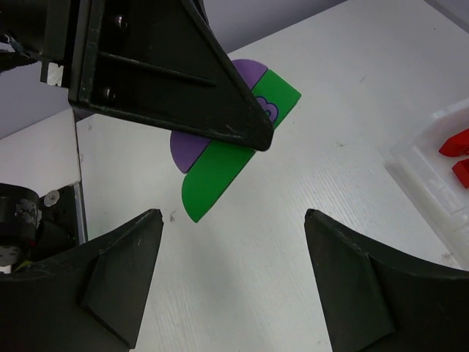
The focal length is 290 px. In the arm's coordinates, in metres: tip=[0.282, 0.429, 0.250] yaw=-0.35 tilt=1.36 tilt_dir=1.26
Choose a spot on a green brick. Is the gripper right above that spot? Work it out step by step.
Green brick: pixel (220, 172)
Where the gripper would land: (271, 285)
Offset right in the picture ≈ -0.002 m
Offset up in the picture ≈ 0.016 m
Picture right, in the arm's axes = (cos(yaw), sin(yaw)) = (cos(-0.35), sin(-0.35)) = (0.939, -0.343)
Picture up, in the arm's axes = (-sin(yaw), cos(yaw)) = (0.343, 0.939)
Move = offset right · picture right + offset up · picture up = -0.002 · (0.939, -0.343) + 0.016 · (0.343, 0.939) = (0.004, 0.016) m
Target = tip + move = (0.282, 0.429) + (0.004, 0.016) = (0.286, 0.445) m
Distance to move = √(0.004² + 0.016²) = 0.016 m
Lined up (within 0.02 m)? 0.016 < 0.02, so yes
